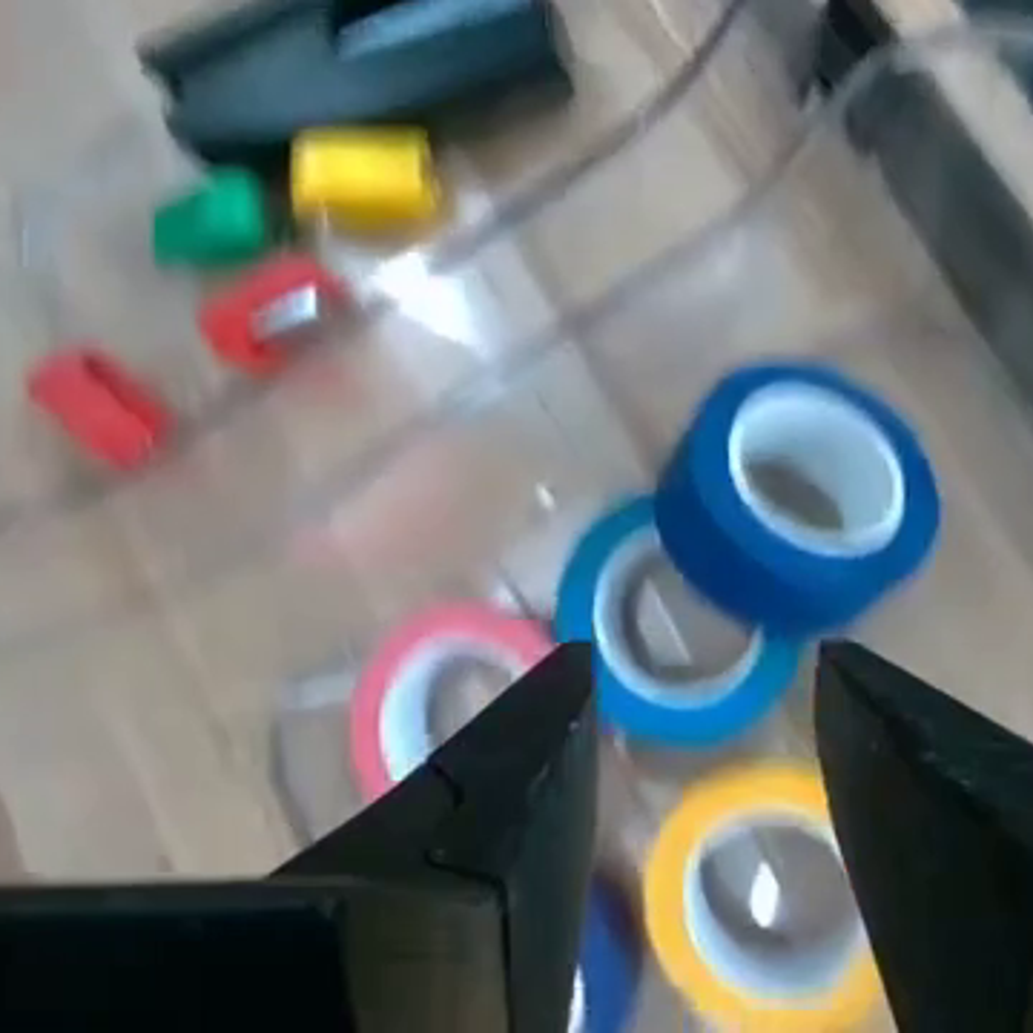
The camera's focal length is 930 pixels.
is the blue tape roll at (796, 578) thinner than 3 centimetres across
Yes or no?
No.
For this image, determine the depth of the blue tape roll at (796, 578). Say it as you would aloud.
Twenty centimetres.
